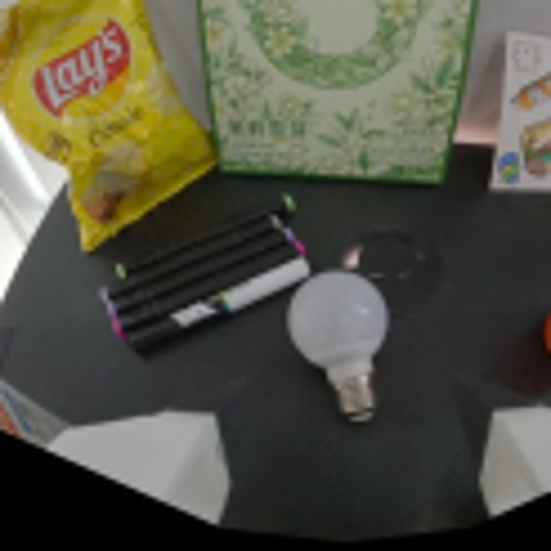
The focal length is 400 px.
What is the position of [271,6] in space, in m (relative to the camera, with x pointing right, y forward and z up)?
(-0.010, 0.229, 0.186)

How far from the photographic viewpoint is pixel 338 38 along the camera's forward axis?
0.237 m

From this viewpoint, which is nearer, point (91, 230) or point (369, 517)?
point (369, 517)

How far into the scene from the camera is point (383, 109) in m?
0.274

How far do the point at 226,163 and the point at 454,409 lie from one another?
0.277 metres

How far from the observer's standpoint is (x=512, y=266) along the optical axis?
0.270 m

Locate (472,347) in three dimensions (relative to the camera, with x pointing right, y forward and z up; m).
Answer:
(0.130, 0.242, -0.055)

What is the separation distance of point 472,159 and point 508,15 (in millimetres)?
150

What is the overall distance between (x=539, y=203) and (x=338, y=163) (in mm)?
196

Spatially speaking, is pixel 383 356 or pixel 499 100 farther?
pixel 499 100

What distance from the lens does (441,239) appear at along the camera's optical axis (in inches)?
11.55

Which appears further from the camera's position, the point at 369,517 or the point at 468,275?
the point at 468,275

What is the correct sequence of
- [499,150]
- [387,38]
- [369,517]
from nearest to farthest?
1. [369,517]
2. [387,38]
3. [499,150]

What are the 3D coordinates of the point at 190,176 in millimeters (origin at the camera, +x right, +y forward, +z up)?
(-80, 347, 87)

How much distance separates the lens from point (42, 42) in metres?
0.216

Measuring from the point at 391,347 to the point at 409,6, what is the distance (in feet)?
0.771

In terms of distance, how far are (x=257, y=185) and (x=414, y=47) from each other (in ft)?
0.598

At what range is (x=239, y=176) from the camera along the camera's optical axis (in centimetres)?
35.6

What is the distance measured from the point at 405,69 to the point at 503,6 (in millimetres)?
112

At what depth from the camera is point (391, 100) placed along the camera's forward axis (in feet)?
0.875

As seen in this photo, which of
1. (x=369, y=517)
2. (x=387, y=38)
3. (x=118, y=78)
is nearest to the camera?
(x=369, y=517)

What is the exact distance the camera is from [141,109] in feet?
0.890

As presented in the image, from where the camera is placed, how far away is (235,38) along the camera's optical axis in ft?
0.830
